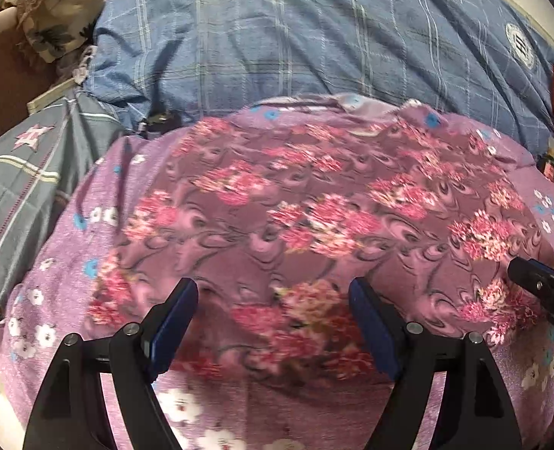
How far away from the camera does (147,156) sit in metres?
0.281

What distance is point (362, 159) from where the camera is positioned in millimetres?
219

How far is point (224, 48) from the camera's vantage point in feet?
1.020

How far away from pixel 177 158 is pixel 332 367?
22.9cm

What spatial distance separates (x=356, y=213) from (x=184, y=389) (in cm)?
16.2

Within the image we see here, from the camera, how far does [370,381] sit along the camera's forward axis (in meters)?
0.097

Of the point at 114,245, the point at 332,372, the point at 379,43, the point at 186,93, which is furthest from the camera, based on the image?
the point at 186,93

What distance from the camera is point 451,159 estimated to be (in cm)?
22.5

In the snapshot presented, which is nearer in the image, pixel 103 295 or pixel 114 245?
pixel 103 295

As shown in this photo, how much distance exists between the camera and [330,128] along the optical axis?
0.901 ft

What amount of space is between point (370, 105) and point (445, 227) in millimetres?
237

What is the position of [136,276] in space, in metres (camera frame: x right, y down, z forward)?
(-0.093, 0.035, 0.134)

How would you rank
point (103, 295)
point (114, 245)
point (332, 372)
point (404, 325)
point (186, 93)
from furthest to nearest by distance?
point (186, 93) > point (114, 245) > point (103, 295) > point (332, 372) > point (404, 325)

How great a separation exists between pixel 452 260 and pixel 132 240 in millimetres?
242

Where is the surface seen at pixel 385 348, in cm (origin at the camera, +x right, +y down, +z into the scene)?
(3.9, 4.5, 6.9)

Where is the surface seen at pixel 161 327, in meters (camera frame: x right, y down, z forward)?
(-0.042, 0.038, 0.072)

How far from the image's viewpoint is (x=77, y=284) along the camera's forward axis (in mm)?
149

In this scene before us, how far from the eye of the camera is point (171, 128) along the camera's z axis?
37.0 cm

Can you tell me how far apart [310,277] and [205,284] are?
0.062 m

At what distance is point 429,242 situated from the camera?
0.471 ft

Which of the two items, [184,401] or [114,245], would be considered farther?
[114,245]

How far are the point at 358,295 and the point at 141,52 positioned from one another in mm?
527
